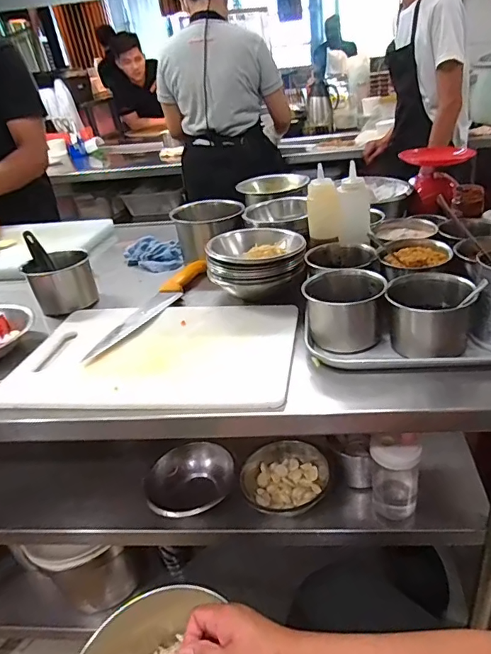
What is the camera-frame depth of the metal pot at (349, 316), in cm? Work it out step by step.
Opposite edges: (301, 288), (386, 288)
Physical size parallel to the image plane ~ 12.4 cm
Size in the image = 386 - 301 = 85 px
Focal length ~ 460 px
Distance from the camera = focal length * physical size / size in the image = 460 * 12.4 / 85 = 67.1 cm
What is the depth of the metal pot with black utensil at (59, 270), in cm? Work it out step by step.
Opposite edges: (24, 232), (97, 302)
Physical size parallel to the image plane ~ 19.0 cm
Size in the image = sqrt((97 - 24)**2 + (302 - 232)**2) = 101 px
Distance from the camera = focal length * physical size / size in the image = 460 * 19.0 / 101 = 86.5 cm
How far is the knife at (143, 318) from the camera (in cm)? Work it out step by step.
Opposite edges: (88, 364), (205, 261)
Physical size parallel to the image plane ~ 27.2 cm
Size in the image = sqrt((205 - 88)**2 + (364 - 261)**2) = 156 px
Distance from the camera = focal length * physical size / size in the image = 460 * 27.2 / 156 = 80.2 cm
